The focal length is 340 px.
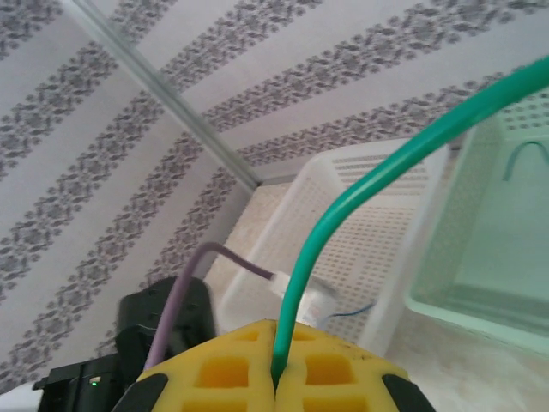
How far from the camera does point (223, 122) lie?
83.2 cm

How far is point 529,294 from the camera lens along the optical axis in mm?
361

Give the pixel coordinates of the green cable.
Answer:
[343,215]

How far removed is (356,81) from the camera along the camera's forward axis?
569 mm

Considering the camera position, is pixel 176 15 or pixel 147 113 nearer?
pixel 176 15

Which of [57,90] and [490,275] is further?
[57,90]

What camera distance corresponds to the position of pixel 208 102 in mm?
794

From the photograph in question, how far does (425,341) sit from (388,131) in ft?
1.24

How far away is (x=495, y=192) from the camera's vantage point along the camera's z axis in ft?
1.51

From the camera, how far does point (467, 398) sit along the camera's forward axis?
340 mm

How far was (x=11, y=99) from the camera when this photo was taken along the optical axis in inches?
24.55

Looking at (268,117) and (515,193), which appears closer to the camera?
(515,193)

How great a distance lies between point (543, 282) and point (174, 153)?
0.75m

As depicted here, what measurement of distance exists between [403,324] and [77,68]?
2.541 ft

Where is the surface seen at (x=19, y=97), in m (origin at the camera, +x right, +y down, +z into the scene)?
(-0.483, -0.212, 0.632)

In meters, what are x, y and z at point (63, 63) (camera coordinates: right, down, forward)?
(-0.432, -0.297, 0.680)

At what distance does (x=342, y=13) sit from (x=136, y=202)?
57.0 centimetres

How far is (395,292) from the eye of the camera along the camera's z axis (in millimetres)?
357
